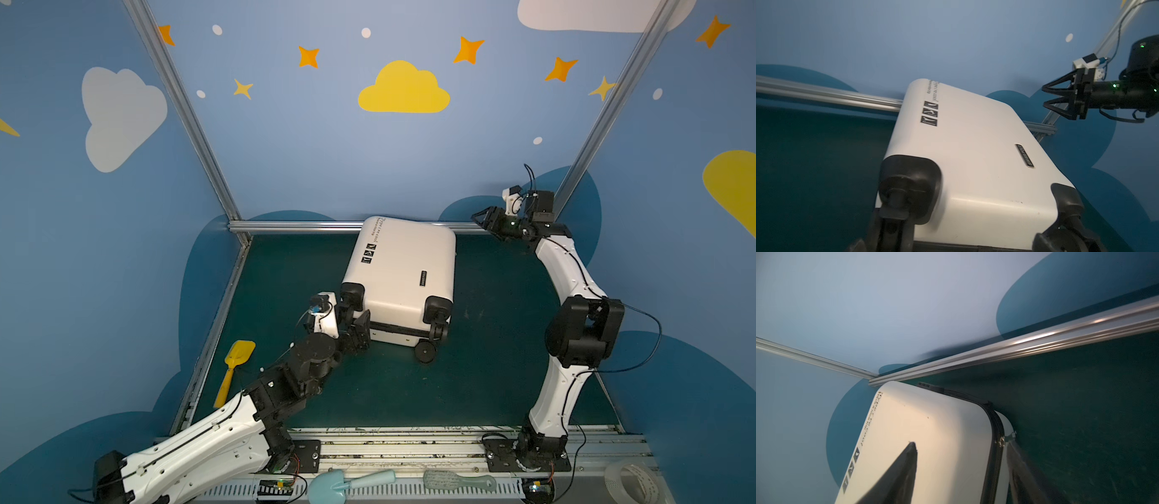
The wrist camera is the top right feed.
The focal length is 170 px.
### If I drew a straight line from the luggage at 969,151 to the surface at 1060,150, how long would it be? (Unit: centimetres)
71.3 centimetres

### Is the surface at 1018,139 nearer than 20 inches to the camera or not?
yes

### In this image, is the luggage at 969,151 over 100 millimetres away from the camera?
yes

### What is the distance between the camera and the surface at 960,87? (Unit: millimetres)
644 millimetres

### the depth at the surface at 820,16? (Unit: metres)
0.404 metres

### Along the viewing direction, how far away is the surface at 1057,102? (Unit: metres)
0.441 metres

